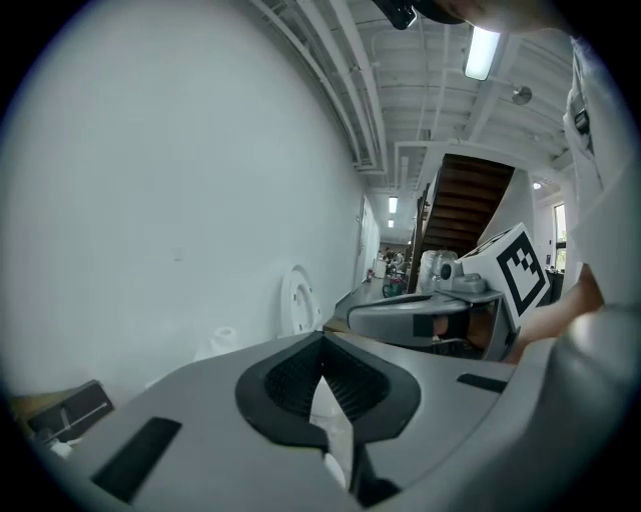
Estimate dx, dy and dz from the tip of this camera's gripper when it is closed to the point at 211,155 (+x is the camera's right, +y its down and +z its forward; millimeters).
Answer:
(-452, -469, 354)

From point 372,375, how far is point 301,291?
3.461ft

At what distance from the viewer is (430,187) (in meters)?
2.452

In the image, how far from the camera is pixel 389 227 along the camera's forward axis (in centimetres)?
446.5

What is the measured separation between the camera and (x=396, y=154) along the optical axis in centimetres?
177.2

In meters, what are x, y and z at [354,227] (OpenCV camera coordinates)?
(0.580, -0.523, 2.587)

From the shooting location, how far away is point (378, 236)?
4.528 m

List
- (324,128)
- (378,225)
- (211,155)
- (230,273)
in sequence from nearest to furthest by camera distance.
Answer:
1. (211,155)
2. (230,273)
3. (324,128)
4. (378,225)

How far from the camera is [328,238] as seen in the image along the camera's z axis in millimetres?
1638

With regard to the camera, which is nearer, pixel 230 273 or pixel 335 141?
pixel 230 273

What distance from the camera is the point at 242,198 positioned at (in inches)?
25.66

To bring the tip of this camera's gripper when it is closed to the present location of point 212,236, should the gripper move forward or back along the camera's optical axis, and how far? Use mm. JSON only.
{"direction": "forward", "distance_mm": 437}

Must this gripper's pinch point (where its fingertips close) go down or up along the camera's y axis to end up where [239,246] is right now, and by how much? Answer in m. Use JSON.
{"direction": "up", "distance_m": 0.105}

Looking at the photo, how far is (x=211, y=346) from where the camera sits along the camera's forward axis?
0.393 meters

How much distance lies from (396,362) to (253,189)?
0.846 m

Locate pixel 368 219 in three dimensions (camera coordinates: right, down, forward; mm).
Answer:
(1140, -917, 3509)

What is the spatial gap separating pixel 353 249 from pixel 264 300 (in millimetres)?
2089

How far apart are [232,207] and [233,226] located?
0.088 meters

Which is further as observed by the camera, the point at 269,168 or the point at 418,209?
the point at 418,209

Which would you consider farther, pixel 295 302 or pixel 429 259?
pixel 429 259

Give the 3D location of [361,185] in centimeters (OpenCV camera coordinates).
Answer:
(77.8, -139.9, 272.0)

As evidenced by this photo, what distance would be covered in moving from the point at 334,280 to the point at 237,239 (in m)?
1.499

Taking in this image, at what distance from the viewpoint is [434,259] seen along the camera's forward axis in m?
2.272

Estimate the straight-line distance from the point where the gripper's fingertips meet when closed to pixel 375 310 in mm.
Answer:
44

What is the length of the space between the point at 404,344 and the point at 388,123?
236.3cm

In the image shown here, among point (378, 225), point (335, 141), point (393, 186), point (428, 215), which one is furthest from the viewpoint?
point (378, 225)

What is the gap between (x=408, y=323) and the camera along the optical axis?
107 millimetres
